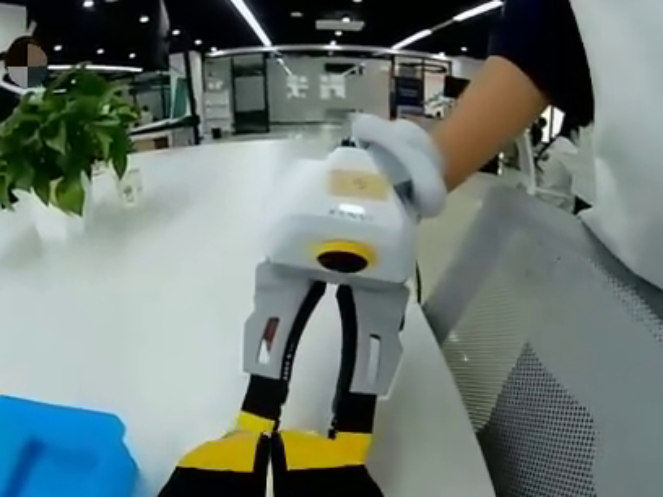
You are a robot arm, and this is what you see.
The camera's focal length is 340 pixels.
Looking at this photo, what's the depth of the spot at (408, 69)?

5.5 meters, roughly.

How long would a straight line from the spot at (491, 457) to the spot at (499, 239) be?

approx 0.2 meters

So how far is the spot at (424, 46) from the spot at (260, 164)?

The distance is about 5.8 meters.

For this image, determine the depth of the spot at (499, 239).

It's 0.3 meters away.

Of the spot at (424, 46) and the spot at (491, 457), which sits deeper in the scene?

Probably the spot at (424, 46).

Guess how far the spot at (398, 47) is from the lens.

Somewhere near 5.3 meters.

